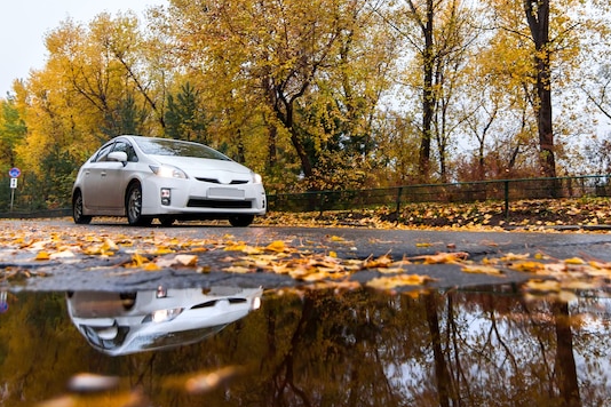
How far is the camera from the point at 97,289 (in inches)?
89.7

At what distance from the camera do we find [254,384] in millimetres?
1156

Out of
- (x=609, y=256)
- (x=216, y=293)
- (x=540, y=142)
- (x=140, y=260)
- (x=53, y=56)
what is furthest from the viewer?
(x=53, y=56)

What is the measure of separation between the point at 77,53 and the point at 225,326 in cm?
3508

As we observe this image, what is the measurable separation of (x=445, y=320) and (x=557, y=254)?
2.46 m

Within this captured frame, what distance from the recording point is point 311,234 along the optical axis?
6097 mm

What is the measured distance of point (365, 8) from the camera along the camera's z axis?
1898cm

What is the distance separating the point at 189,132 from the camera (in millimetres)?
23981

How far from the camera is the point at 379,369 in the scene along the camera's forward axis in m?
1.28

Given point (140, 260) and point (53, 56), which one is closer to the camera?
point (140, 260)

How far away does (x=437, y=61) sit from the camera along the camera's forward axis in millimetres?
19257

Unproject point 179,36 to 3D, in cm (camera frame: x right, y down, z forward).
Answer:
(-449, -595, 1671)

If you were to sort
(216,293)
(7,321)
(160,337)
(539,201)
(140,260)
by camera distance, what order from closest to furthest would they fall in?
(160,337) < (7,321) < (216,293) < (140,260) < (539,201)

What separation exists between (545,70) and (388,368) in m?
15.0

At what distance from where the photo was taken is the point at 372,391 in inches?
45.3

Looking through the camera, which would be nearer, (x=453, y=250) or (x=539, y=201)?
(x=453, y=250)

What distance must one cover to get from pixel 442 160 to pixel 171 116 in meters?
13.6

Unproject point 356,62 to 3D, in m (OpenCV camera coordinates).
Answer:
(1.93, -5.35, 17.84)

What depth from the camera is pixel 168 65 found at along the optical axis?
17.2 m

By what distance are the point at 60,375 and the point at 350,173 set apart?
1648 cm

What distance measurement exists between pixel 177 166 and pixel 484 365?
21.8 ft

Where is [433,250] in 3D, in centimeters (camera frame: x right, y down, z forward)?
(106, 39, 392)

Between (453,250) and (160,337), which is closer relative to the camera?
(160,337)
